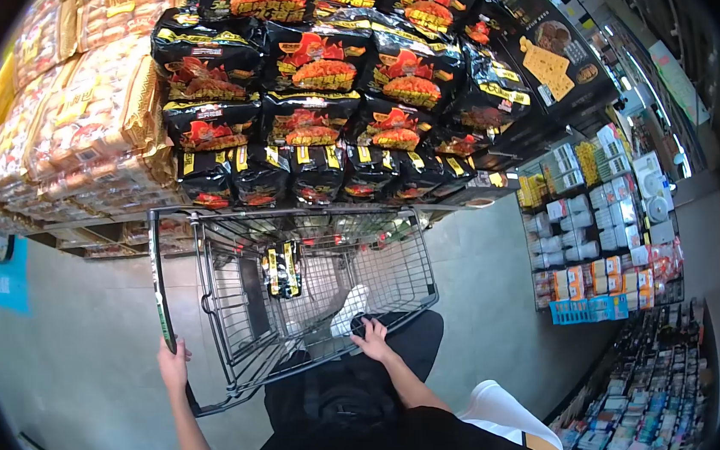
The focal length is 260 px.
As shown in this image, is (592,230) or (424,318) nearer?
(424,318)

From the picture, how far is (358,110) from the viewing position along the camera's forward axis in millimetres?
533

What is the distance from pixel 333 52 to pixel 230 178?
323mm

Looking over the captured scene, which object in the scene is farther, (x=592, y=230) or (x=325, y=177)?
(x=592, y=230)

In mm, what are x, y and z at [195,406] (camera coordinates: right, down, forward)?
(-370, 400, 396)

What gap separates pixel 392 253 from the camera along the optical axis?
1.17m

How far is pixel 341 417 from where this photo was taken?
14.89 inches

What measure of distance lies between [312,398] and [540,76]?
91.9cm

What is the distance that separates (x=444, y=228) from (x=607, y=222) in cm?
145.5

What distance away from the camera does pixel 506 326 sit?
196.1 centimetres

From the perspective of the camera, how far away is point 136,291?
109.9 cm

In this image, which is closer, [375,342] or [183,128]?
[183,128]

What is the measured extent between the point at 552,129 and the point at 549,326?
7.890ft

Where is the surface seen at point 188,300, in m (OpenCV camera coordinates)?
(-0.962, 0.410, 1.203)

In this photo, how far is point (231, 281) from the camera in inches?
50.87

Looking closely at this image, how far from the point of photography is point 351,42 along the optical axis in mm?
370

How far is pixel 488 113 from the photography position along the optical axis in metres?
0.51

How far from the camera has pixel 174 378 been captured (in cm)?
36.4

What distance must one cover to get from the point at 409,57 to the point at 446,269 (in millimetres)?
1739

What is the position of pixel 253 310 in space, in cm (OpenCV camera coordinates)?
(-34.6, 27.3, 77.6)

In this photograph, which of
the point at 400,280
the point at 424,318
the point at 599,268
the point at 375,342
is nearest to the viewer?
the point at 375,342

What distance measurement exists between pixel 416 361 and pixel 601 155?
210.0 centimetres

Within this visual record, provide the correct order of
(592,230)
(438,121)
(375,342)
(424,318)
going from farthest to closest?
(592,230), (424,318), (375,342), (438,121)
